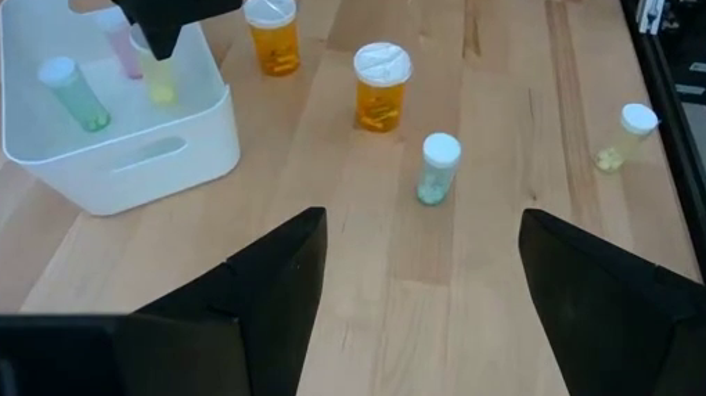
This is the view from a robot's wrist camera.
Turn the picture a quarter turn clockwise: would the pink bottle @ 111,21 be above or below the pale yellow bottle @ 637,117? above
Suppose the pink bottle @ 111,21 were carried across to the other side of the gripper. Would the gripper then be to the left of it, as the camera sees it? yes
